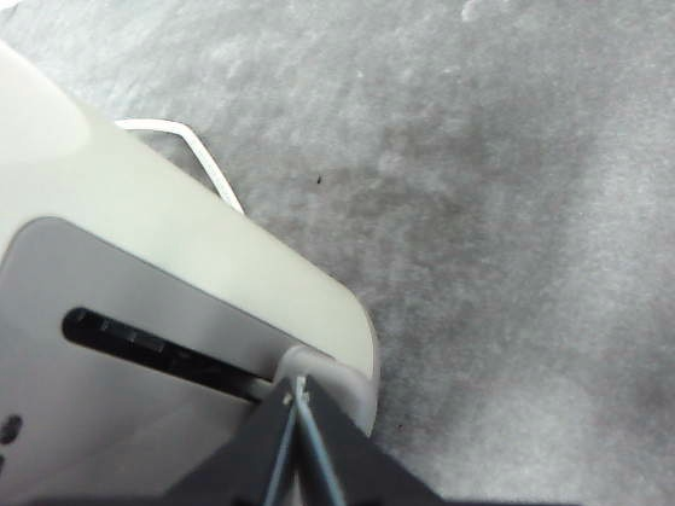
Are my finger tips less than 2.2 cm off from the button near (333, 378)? Nope.
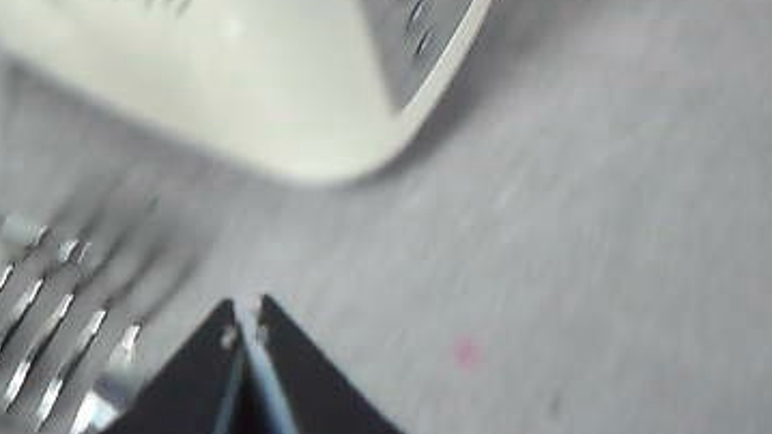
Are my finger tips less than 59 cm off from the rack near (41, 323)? Yep.
